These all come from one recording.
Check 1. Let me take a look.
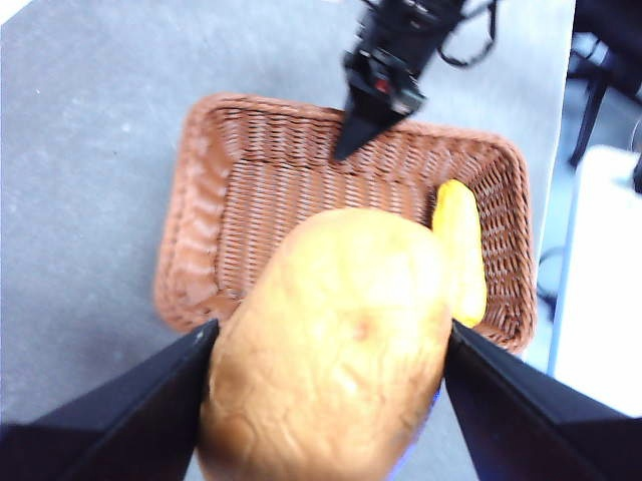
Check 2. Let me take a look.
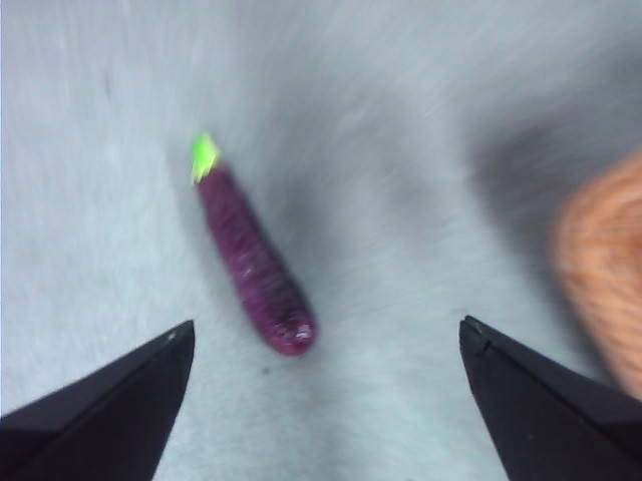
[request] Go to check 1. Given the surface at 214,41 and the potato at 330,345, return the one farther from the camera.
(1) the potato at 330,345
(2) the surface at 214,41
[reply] 2
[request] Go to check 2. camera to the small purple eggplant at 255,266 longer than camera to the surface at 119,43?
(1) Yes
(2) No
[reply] 2
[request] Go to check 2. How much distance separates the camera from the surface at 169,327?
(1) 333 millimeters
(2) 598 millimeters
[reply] 1
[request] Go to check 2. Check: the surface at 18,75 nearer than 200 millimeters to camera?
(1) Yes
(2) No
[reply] 2
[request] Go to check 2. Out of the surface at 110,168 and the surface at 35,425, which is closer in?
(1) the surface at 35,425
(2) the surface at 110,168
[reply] 1
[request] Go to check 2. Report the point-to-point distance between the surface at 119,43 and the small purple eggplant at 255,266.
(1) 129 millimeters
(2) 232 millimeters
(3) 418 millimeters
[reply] 2
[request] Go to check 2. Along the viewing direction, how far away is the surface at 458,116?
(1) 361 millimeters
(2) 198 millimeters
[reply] 1
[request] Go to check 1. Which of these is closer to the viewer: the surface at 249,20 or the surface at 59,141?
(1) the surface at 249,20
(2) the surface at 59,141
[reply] 2
